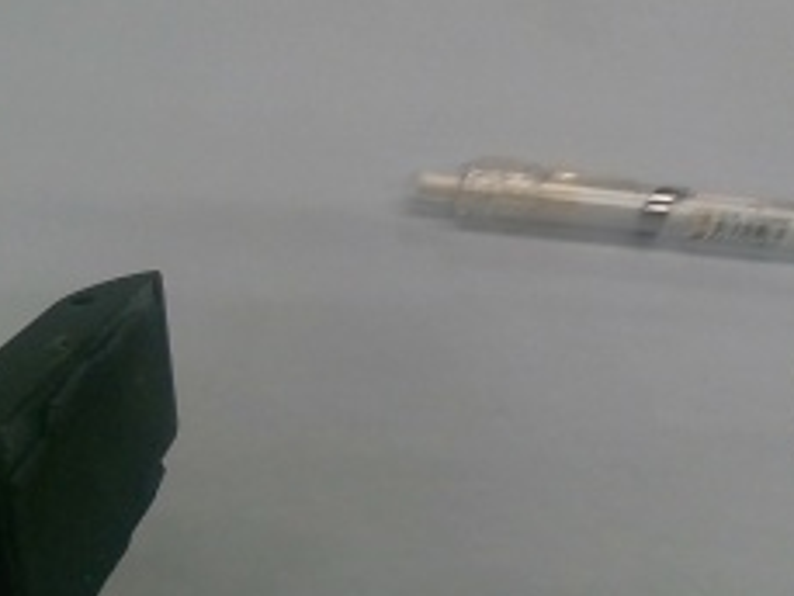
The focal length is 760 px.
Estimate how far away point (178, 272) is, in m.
0.151
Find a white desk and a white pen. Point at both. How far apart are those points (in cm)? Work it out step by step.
White desk: at (251, 39), depth ≈ 19.9 cm
White pen: at (691, 220), depth ≈ 18.3 cm
Gap across the image ≈ 12.1 cm
Depth gap = 19.9 − 18.3 = 1.6 cm
Total distance = √(gap across the image² + depth gap²) = √(12.1² + 1.6²) = 12.2 cm
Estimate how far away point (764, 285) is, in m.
0.178
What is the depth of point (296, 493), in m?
0.129
